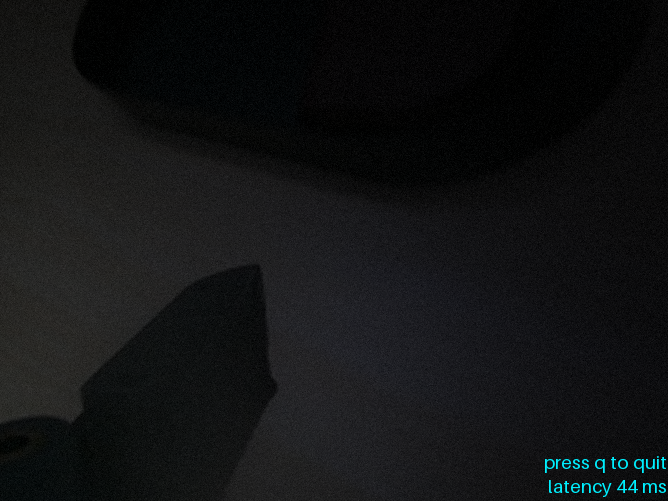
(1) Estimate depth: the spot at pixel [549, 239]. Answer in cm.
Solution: 18.0 centimeters
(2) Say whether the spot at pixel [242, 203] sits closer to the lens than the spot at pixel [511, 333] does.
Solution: no
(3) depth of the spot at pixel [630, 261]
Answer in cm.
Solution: 16.4 centimeters
